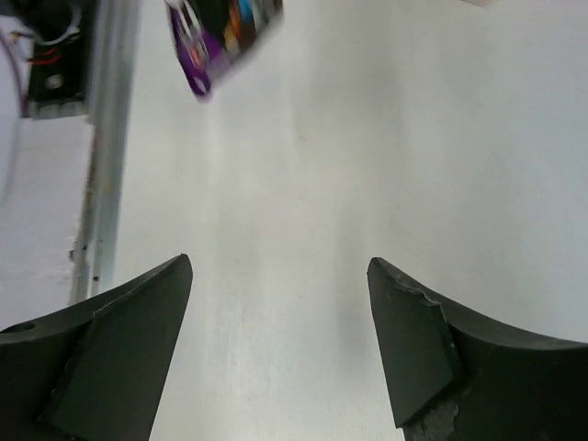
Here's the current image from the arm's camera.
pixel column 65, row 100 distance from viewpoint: 434 mm
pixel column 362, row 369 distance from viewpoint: 316 mm
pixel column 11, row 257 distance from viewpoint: 394 mm
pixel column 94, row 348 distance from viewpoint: 78 mm
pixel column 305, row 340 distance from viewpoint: 329 mm
